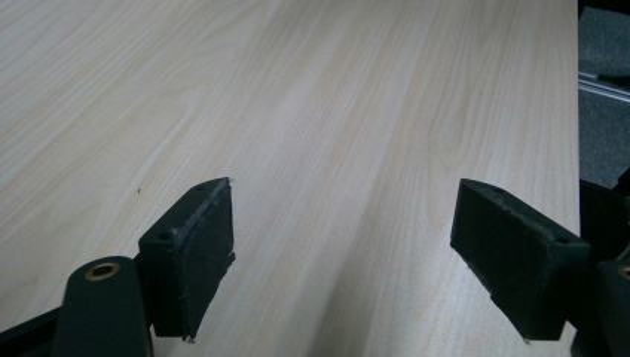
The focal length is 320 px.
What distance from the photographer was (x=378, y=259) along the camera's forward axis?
0.513 feet

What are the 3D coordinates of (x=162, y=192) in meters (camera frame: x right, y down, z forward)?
(-0.082, 0.007, 0.173)

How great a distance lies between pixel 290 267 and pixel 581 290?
112 millimetres

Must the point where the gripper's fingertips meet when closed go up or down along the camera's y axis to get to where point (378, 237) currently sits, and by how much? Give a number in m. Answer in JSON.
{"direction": "down", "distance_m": 0.022}

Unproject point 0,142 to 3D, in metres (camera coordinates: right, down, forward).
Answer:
(-0.185, -0.022, 0.189)

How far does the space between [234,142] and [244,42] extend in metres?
0.090

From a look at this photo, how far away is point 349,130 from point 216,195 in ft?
0.403

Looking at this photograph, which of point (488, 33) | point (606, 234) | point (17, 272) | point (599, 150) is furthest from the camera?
point (599, 150)

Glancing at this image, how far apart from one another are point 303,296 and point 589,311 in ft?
0.349

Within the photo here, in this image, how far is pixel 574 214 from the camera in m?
0.169

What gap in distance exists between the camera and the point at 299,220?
0.166 m

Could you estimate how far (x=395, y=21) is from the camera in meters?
0.250

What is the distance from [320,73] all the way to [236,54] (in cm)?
6.2

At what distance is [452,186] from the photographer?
177 mm

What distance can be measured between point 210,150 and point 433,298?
0.141m

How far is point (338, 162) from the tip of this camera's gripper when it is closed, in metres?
0.073

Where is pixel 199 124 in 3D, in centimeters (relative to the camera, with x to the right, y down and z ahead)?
(-7.1, -3.3, 19.7)

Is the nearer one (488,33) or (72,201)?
(72,201)

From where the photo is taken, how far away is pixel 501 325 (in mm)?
142

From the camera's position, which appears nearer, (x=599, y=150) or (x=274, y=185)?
(x=274, y=185)

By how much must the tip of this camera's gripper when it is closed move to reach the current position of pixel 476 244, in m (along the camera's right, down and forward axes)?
(0.036, 0.011, -0.022)

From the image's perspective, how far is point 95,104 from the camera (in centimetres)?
20.4

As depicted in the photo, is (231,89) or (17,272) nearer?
(17,272)

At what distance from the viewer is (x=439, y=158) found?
0.186m

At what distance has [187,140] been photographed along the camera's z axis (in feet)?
0.626

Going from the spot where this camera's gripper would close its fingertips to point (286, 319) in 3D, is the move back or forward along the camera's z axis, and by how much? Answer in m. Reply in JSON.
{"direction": "forward", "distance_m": 0.029}

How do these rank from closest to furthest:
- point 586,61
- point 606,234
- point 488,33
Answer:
point 488,33, point 606,234, point 586,61
